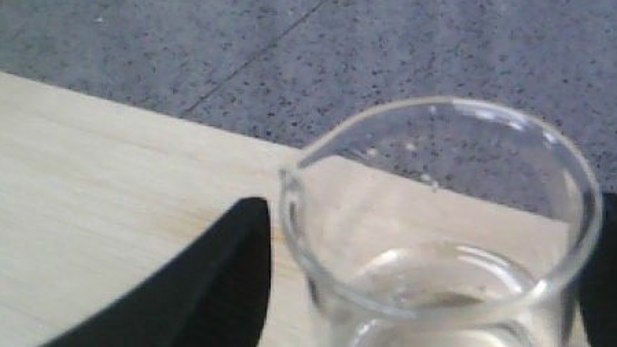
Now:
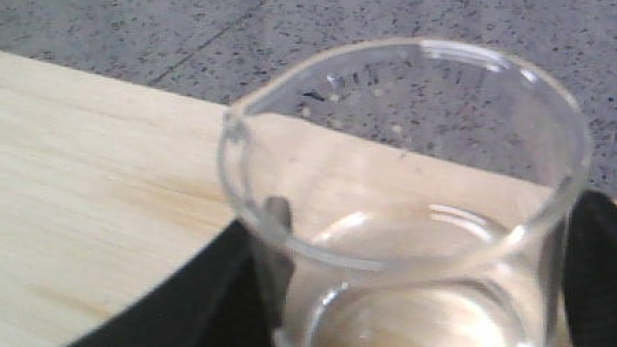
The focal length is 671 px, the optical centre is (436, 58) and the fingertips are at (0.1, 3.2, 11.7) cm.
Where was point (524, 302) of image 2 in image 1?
[541, 339]
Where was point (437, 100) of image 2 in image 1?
[465, 150]
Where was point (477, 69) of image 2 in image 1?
[501, 126]
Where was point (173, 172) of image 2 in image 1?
[213, 204]
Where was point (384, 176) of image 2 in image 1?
[415, 212]
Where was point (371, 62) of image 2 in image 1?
[408, 118]
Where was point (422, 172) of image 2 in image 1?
[449, 209]
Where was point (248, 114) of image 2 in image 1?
[300, 168]
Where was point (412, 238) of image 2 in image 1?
[440, 273]
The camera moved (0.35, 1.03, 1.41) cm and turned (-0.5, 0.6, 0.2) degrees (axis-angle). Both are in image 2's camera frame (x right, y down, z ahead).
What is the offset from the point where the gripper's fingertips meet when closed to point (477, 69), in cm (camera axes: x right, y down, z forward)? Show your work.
In image 1: (501, 126)
Lens distortion: small
Without the rotation = (501, 126) rotated by (0.5, -0.6, -0.2) degrees = (494, 120)
Shift in y = 120 - 69 = 51 px
Pixels from centre = 120 - 58 = 62 px
Depth = (focal length * move down - pixels from centre * move ahead) / shift = (671 * 1.03 - 62 * 1.41) / 51 = (691.13 - 87.42) / 51 = 603.71 / 51 = 11.8 cm
Right of the camera = (x - centre x) * depth / focal length = (477 - 436) * 11.8 / 671 = 0.7 cm
Down from the camera = (y - centre y) * depth / focal length = (69 - 58) * 11.8 / 671 = 0.2 cm
Offset = (right, down, depth) - fingertips = (0.7, 0.2, 11.8) - (0.1, 3.2, 11.7) = (0.6, -3.0, 0.1) cm
Is that point where the fingertips would close? no
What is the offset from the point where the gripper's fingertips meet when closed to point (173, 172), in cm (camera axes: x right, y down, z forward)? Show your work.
In image 1: (213, 204)
Lens distortion: small
Without the rotation = (213, 204) rotated by (0.5, -0.6, -0.2) degrees = (206, 199)
Shift in x = 206 - 173 = 33 px
Pixels from centre = 206 - 436 = -230 px
Depth = (focal length * move right - pixels from centre * move ahead) / shift = (671 * 0.35 - (-230) * 1.41) / 33 = (234.85 - (-324.3)) / 33 = 559.15 / 33 = 16.9 cm
Right of the camera = (x - centre x) * depth / focal length = (173 - 436) * 16.9 / 671 = -6.6 cm
Down from the camera = (y - centre y) * depth / focal length = (172 - 58) * 16.9 / 671 = 2.9 cm
Offset = (right, down, depth) - fingertips = (-6.6, 2.9, 16.9) - (0.1, 3.2, 11.7) = (-6.7, -0.3, 5.2) cm
Is that point where the fingertips would close? no
